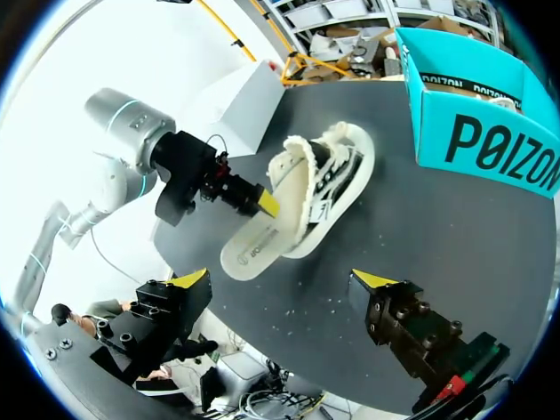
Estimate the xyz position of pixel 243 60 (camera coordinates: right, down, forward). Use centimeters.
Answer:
(-43.9, -174.8, 166.9)

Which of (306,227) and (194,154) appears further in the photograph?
(306,227)

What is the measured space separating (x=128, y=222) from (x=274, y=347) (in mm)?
1560

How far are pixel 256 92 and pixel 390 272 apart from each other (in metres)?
0.518

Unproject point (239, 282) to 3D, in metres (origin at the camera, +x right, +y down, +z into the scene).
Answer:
(-0.081, 0.144, 0.349)

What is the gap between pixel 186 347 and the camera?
83.2 centimetres

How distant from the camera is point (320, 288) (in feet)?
0.879

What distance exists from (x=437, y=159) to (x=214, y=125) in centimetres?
45.8

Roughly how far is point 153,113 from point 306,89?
0.465 meters

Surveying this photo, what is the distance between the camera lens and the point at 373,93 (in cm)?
35.8

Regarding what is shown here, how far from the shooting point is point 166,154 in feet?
0.662

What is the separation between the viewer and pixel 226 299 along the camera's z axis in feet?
1.149

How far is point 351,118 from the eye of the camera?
1.191ft

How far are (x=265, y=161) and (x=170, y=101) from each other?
56.68 inches

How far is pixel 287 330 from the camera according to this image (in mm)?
264

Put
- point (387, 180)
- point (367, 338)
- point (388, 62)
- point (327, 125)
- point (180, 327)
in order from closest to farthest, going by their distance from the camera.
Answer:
point (180, 327) → point (367, 338) → point (387, 180) → point (327, 125) → point (388, 62)

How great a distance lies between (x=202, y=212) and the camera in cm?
50.4

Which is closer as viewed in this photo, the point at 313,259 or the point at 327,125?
the point at 313,259

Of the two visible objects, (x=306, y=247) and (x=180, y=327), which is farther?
(x=306, y=247)

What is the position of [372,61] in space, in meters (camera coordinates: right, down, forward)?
(0.756, -1.206, 1.034)

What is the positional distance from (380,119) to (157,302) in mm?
439

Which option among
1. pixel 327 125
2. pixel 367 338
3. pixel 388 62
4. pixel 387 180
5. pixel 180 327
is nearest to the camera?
pixel 180 327

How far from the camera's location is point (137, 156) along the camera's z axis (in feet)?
0.607
